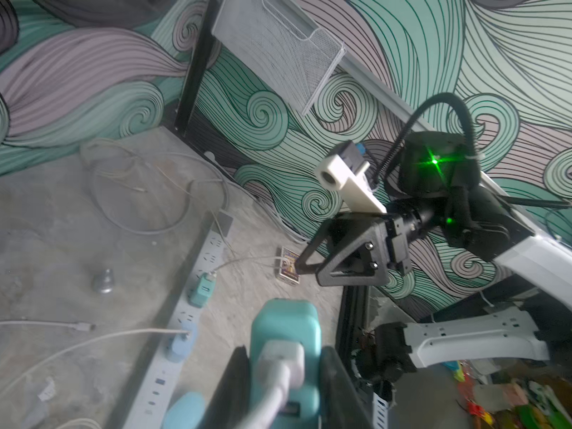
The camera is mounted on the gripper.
How far is the spot at (x=261, y=368) from where the picture was taken? I need it in inches. -> 2.8 inches
How far is the spot at (x=192, y=280) from where the picture was taken? I need it in inches. -> 17.4 inches
How far is the spot at (x=87, y=154) from where the picture was taken? I need it in inches. -> 20.1 inches
